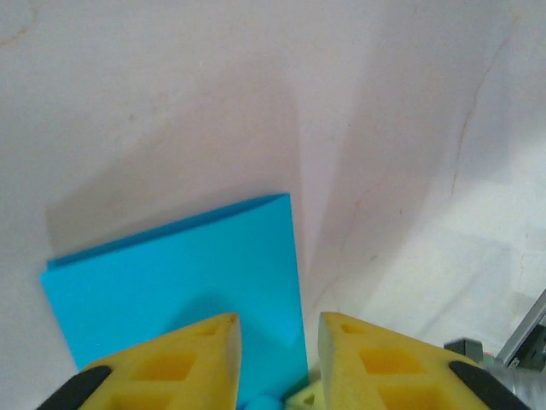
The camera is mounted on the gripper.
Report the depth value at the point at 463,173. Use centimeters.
25.6 centimeters
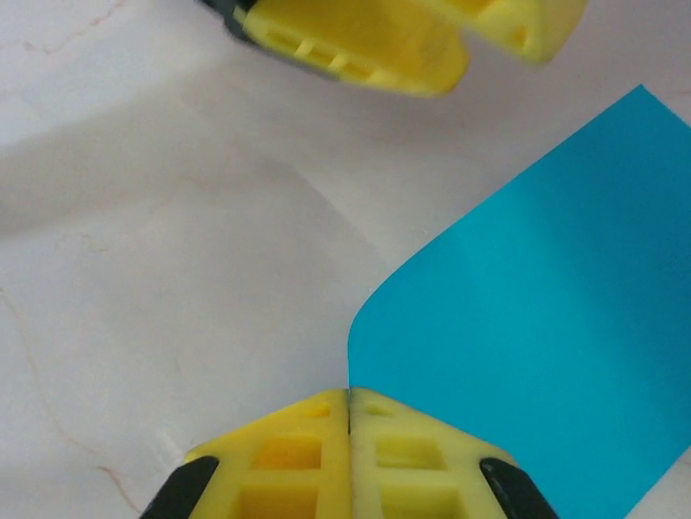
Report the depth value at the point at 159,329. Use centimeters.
19.4 centimeters
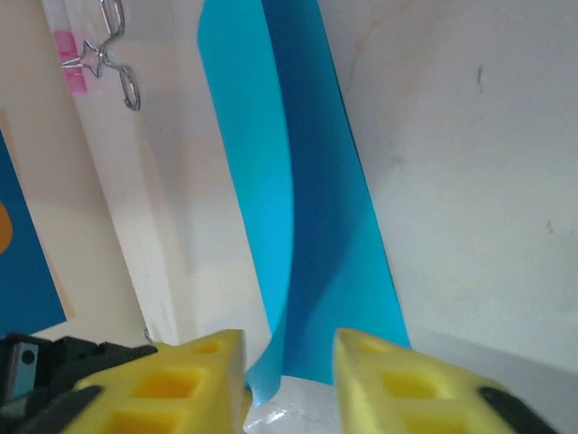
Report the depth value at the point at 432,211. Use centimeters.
11.5 centimeters
